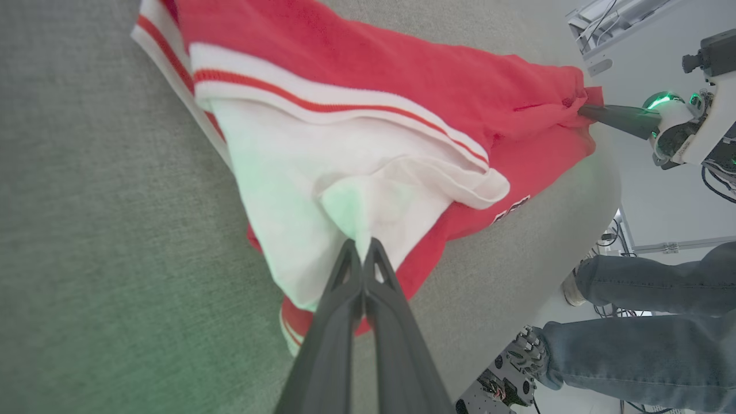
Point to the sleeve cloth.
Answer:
(322,173)

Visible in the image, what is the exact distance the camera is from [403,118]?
0.566 ft

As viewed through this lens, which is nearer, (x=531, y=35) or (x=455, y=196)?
(x=455, y=196)

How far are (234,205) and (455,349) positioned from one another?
16.7cm

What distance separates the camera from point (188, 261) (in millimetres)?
116

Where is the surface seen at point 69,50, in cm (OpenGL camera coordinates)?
(-12.7, 6.2, -11.2)

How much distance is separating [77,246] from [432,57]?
22.5 centimetres

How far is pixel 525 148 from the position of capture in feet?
0.911

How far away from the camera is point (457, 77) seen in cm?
21.9

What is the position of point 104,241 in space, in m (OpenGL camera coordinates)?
(-0.101, -0.017, -0.104)

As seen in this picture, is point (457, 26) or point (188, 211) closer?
point (188, 211)

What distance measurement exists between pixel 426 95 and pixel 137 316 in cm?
19.5

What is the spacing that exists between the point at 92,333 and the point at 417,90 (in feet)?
0.665

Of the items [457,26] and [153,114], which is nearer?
[153,114]

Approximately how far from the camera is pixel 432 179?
0.551 feet

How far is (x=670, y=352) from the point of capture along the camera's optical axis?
1.565ft

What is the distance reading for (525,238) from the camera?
25.5 cm

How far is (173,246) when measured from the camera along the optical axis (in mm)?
114
